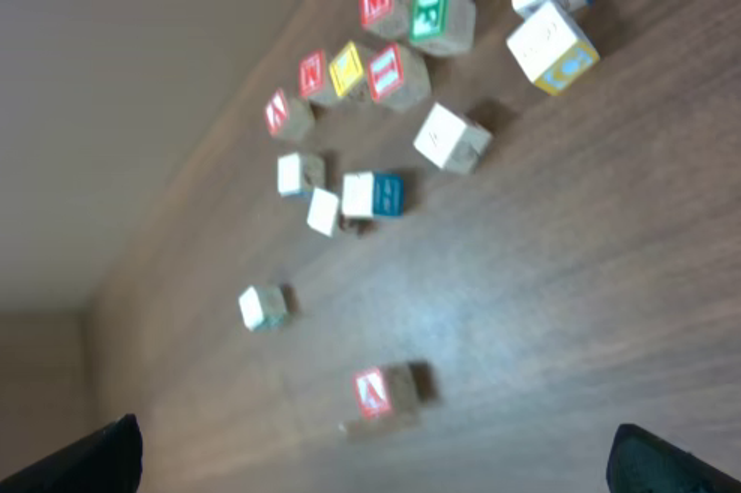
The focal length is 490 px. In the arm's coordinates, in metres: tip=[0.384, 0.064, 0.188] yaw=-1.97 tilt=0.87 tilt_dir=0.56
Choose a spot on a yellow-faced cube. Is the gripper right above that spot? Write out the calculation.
Yellow-faced cube: pixel (551, 47)
Where the gripper would land: (660, 351)
Error right in the image ≈ -0.040 m
Error up in the image ≈ 0.154 m
Image right, in the arm's axes = (cos(yaw), sin(yaw)) = (cos(-1.97), sin(-1.97)) = (-0.389, -0.921)
Image up, in the arm's axes = (-sin(yaw), cos(yaw)) = (0.921, -0.389)
Move = error right × image right + error up × image up = -0.040 × (-0.389, -0.921) + 0.154 × (0.921, -0.389) = (0.157, -0.023) m
Goal = tip + move = (0.384, 0.064) + (0.157, -0.023) = (0.541, 0.041) m
Distance to move = √(0.157² + (-0.023)²) = 0.159 m
Lined up (within 0.02 m)? 0.159 ≥ 0.02, so no
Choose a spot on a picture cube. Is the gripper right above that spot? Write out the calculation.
Picture cube: pixel (450, 141)
Where the gripper would land: (660, 351)
Error right in the image ≈ -0.105 m
Error up in the image ≈ 0.118 m
Image right, in the arm's axes = (cos(yaw), sin(yaw)) = (cos(-1.97), sin(-1.97)) = (-0.389, -0.921)
Image up, in the arm's axes = (-sin(yaw), cos(yaw)) = (0.921, -0.389)
Move = error right × image right + error up × image up = -0.105 × (-0.389, -0.921) + 0.118 × (0.921, -0.389) = (0.150, 0.051) m
Goal = tip + move = (0.384, 0.064) + (0.150, 0.051) = (0.534, 0.115) m
Distance to move = √(0.150² + 0.051²) = 0.158 m
Lined up (within 0.02 m)? 0.158 ≥ 0.02, so no
